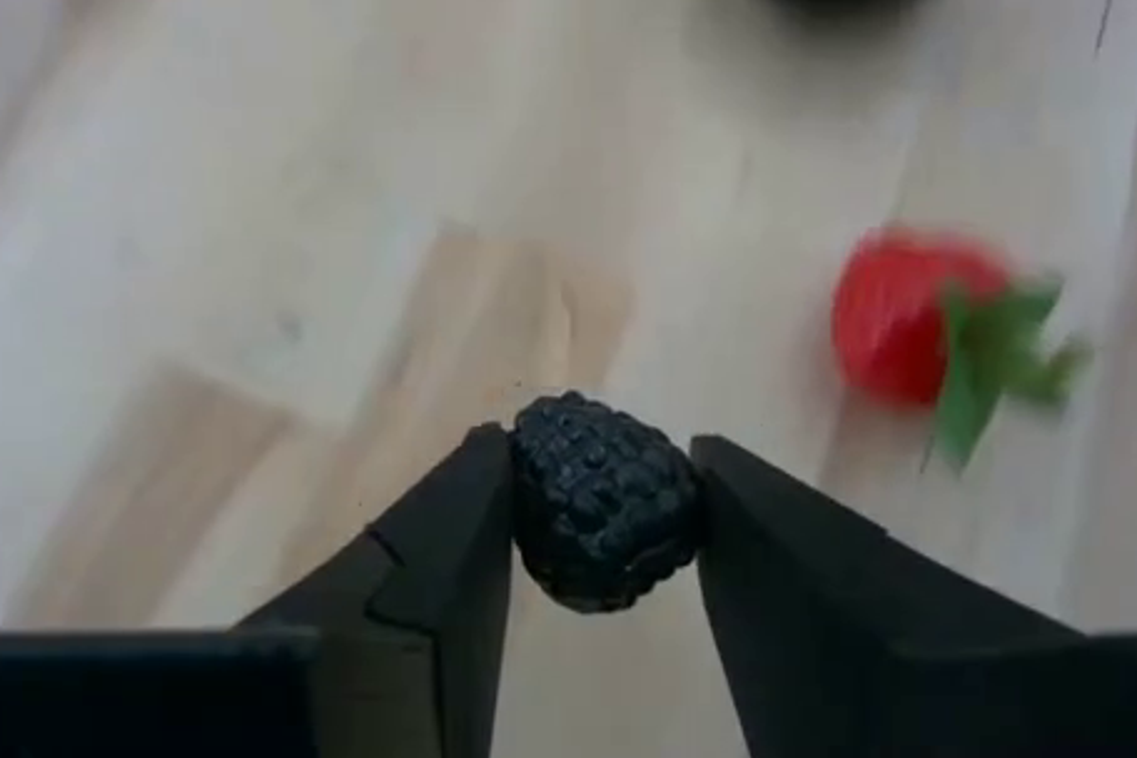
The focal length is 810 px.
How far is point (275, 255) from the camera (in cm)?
16.7
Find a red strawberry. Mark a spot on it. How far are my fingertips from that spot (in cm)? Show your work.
Where the fingertips would meet: pixel (603, 465), depth ≈ 11.0 cm
Red strawberry: pixel (938, 320), depth ≈ 13.4 cm
Forward = object depth - fingertip depth = 13.4 - 11.0 = 2.4 cm
Right of the fingertips ≈ 5.8 cm
Down from the fingertips ≈ -2.0 cm
Total distance = √(forward² + right² + down²) = √(2.4² + 5.8² + (-2.0)²) = 6.6 cm
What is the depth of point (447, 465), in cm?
9.3
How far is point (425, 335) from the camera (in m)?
0.16
